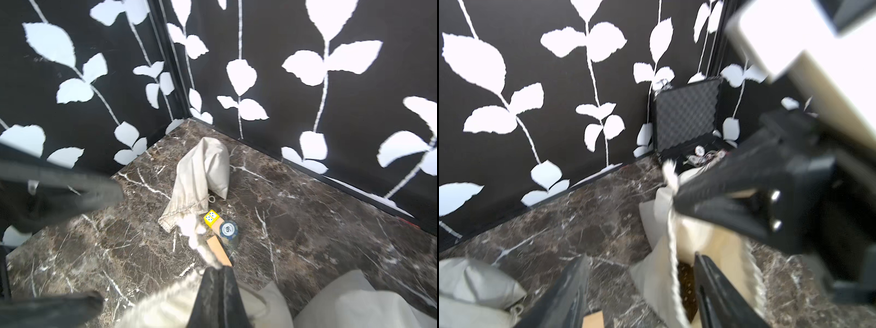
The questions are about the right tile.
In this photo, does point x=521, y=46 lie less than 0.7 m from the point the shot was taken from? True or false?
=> true
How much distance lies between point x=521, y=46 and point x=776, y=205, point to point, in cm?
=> around 46.6 cm
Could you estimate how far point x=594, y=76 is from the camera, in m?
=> around 0.458 m
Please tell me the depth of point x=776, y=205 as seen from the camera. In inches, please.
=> around 4.4 in
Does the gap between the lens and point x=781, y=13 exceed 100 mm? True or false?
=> false
